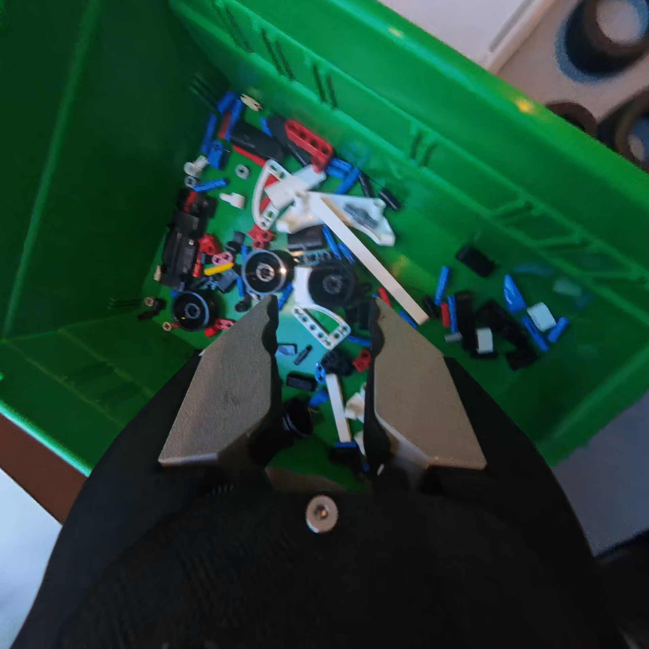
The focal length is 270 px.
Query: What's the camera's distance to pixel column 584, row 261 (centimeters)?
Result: Approximately 10.9 cm.
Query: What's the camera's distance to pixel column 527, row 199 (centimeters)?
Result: Approximately 9.6 cm.
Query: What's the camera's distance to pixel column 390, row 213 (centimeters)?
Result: Approximately 17.4 cm.
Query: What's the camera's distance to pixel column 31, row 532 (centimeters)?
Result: Approximately 19.8 cm.
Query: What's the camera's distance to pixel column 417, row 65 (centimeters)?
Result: Approximately 7.7 cm.
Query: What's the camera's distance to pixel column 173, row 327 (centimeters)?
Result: Approximately 22.1 cm.
